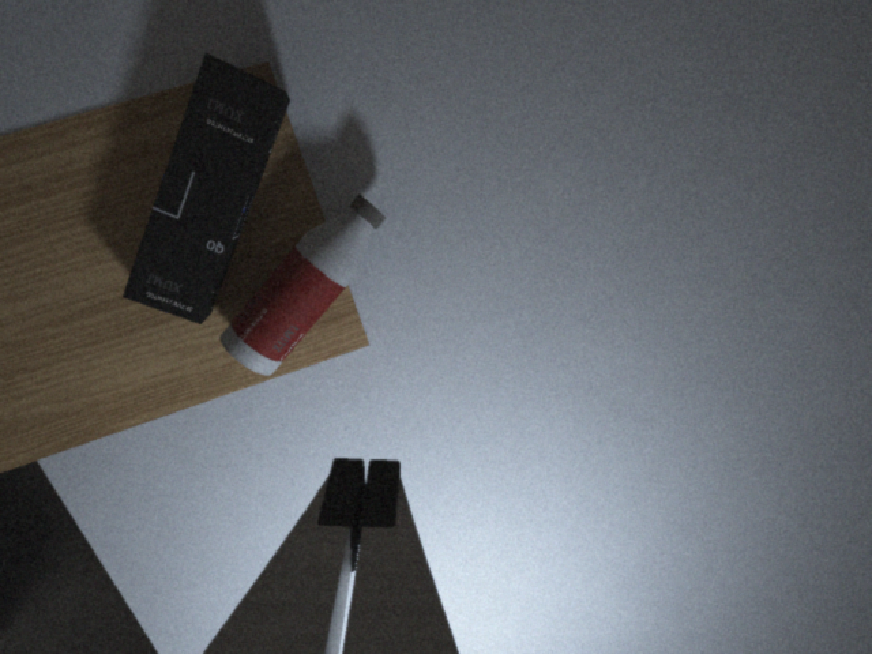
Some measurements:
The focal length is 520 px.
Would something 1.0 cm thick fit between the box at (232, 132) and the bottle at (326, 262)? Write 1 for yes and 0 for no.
1
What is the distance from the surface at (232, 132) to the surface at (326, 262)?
11.6 cm
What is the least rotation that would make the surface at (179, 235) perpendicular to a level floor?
90°
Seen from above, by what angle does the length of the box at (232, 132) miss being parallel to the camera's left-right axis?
66°
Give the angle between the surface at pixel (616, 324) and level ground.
0°
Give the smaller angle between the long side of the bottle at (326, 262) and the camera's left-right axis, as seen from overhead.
48°
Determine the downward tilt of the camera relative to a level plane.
72°
